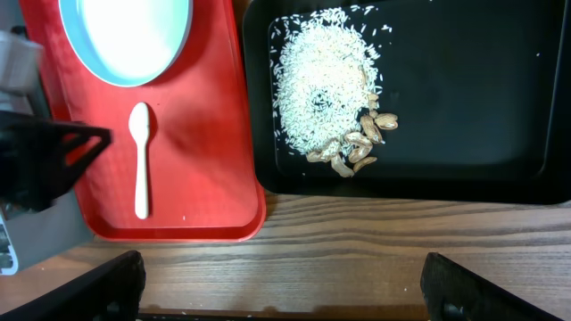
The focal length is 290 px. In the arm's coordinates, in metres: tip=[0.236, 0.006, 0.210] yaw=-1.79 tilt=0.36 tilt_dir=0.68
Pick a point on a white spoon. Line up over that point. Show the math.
White spoon: at (139, 126)
Spot straight below the gripper: (342, 152)
Error right in the image: about -0.255 m
Error up in the image: about 0.018 m
Image right, in the arm's axes = (cos(yaw), sin(yaw)) = (cos(-1.79), sin(-1.79)) = (-0.217, -0.976)
Image up, in the arm's axes = (-sin(yaw), cos(yaw)) = (0.976, -0.217)
Move = error right * image right + error up * image up = -0.255 * (-0.217, -0.976) + 0.018 * (0.976, -0.217) = (0.073, 0.245) m
New position = tip + move = (0.236, 0.006) + (0.073, 0.245) = (0.309, 0.251) m
Length of the move = sqrt(0.073^2 + 0.245^2) = 0.256 m
Lined up before moving (within 0.02 m)? 0.256 >= 0.02, so no
